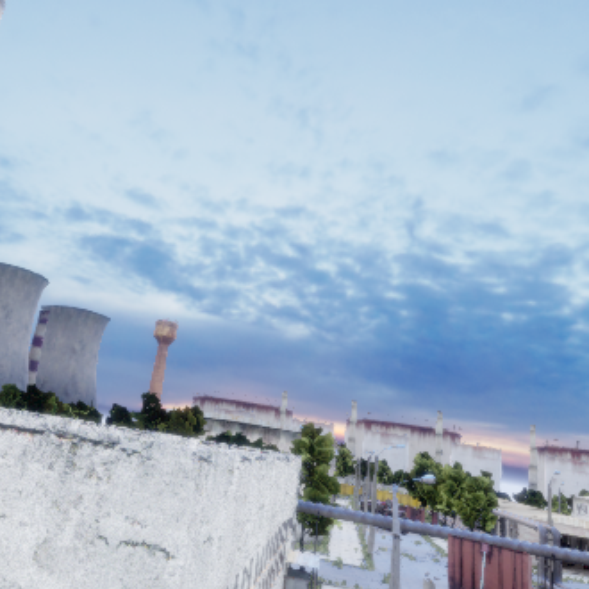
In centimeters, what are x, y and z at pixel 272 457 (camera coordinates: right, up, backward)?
(-96, -550, -1961)

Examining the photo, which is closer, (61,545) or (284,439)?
(61,545)

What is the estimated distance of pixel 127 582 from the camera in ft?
29.1

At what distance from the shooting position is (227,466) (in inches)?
467

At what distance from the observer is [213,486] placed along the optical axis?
1064 centimetres

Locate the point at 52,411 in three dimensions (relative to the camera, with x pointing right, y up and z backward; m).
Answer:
(-21.51, -10.30, -47.74)

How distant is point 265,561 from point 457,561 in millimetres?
8831

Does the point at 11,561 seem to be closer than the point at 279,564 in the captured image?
Yes

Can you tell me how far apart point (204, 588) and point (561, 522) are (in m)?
70.2

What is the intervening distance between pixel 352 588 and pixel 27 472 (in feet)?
116

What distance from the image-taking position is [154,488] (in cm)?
922

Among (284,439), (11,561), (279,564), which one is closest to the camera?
(11,561)

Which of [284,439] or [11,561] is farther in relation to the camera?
[284,439]

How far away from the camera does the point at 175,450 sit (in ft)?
30.7

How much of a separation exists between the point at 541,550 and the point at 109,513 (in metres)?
30.6

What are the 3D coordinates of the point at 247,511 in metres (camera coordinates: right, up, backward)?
(-1.39, -5.64, -15.08)

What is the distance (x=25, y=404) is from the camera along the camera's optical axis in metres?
45.7

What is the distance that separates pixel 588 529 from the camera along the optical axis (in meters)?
70.5

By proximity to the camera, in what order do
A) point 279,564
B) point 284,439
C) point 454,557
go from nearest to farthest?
point 454,557, point 279,564, point 284,439

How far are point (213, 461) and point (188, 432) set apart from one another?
102 feet

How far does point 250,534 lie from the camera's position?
52.8 ft

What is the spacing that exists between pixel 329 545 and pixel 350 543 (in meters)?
5.65

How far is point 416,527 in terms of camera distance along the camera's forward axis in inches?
1340
